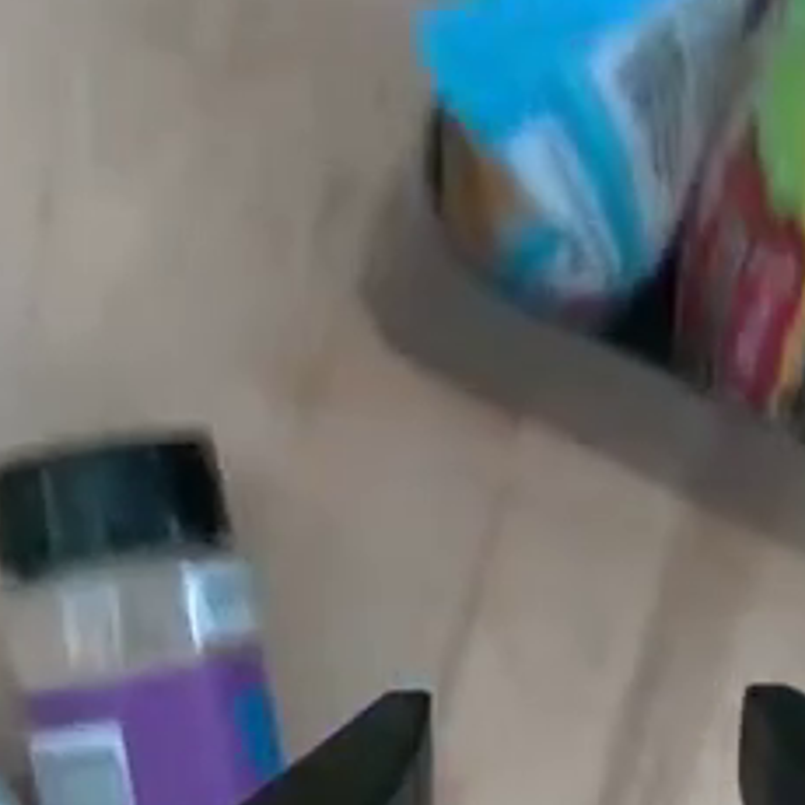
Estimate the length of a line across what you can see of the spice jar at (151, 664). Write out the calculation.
Physical size: about 4.2 cm
Opposite edges: (22, 689), (256, 645)
Size in pixels = sqrt((256 - 22)^2 + (689 - 645)^2) = 238 px
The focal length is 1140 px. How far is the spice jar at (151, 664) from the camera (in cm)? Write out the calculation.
Distance = focal length * physical size / size in pixels = 1140 * 4.2 / 238 = 20.1 cm
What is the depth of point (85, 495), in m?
0.200
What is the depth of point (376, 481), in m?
0.261
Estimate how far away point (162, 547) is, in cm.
20.2
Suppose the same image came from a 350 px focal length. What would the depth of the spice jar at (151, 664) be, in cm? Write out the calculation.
Distance = focal length * physical size / size in pixels = 350 * 4.2 / 238 = 6.2 cm
